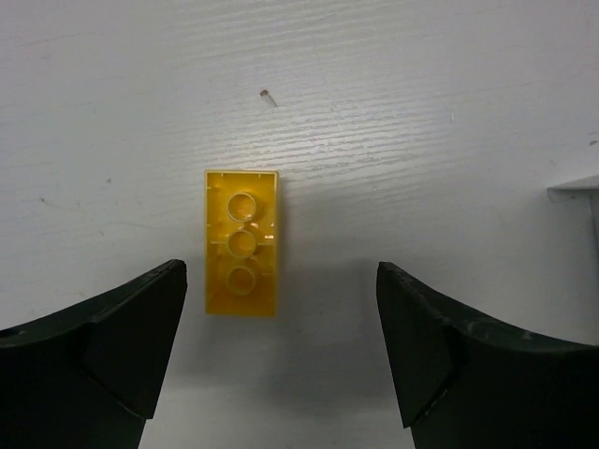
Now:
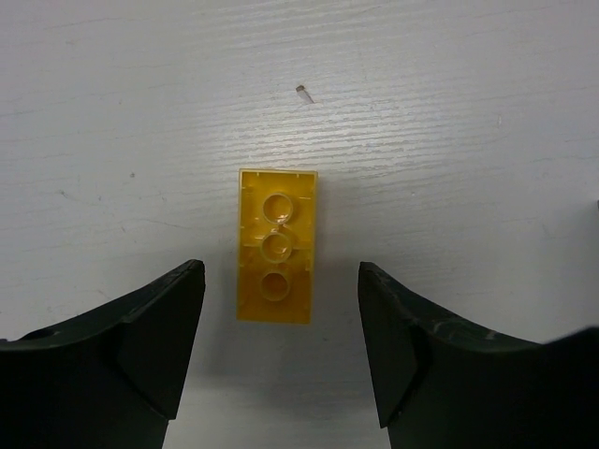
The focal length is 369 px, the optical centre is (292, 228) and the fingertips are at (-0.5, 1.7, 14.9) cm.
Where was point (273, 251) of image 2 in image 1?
[239, 247]
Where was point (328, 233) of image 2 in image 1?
[295, 229]
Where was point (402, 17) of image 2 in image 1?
[357, 23]
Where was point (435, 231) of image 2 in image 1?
[397, 223]
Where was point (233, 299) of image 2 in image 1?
[202, 294]
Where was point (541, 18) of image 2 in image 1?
[485, 20]
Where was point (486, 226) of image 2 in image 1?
[445, 217]
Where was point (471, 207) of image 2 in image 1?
[430, 199]
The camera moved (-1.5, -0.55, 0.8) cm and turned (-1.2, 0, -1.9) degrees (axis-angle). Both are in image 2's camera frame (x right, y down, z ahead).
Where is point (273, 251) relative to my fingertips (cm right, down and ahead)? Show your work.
Match in image 1: (239, 247)
Lens distortion: small
With the camera's turn undone = (239, 247) rotated by (1.2, 0, 1.9) degrees = (239, 237)
Shift in x = 239 − 273 = -34 px
Pixels from centre = 239 − 292 = -53 px
Depth = (focal length × move right − pixels from centre × move ahead) ÷ shift = (369 × (-1.5) − (-53) × 0.8) ÷ (-34) = (-553.5 − (-42.4)) ÷ (-34) = -511.1 ÷ (-34) = 15.0 cm
Right of the camera = (x − centre x) × depth ÷ focal length = (273 − 292) × 15.0 ÷ 369 = -0.8 cm
Down from the camera = (y − centre y) × depth ÷ focal length = (251 − 228) × 15.0 ÷ 369 = 0.9 cm
From the fingertips = (right, down, depth) − fingertips = (-0.8, 0.9, 15.0) − (-0.5, 1.7, 14.9) = (-0.3, -0.8, 0.1) cm
Between the fingers? maybe
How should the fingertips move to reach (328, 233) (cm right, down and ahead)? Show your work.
Match in image 1: (295, 229)
Lens distortion: small
With the camera's turn undone = (295, 229) rotated by (1.2, 0, 1.9) degrees = (295, 221)
Shift in x = 295 − 328 = -33 px
Pixels from centre = 295 − 292 = 3 px
Depth = (focal length × move right − pixels from centre × move ahead) ÷ shift = (369 × (-1.5) − 3 × 0.8) ÷ (-33) = (-553.5 − 2.4) ÷ (-33) = -555.9 ÷ (-33) = 16.8 cm
Right of the camera = (x − centre x) × depth ÷ focal length = (328 − 292) × 16.8 ÷ 369 = 1.6 cm
Down from the camera = (y − centre y) × depth ÷ focal length = (233 − 228) × 16.8 ÷ 369 = 0.2 cm
From the fingertips = (right, down, depth) − fingertips = (1.6, 0.2, 16.8) − (-0.5, 1.7, 14.9) = (2.1, -1.5, 1.9) cm
Between the fingers? no
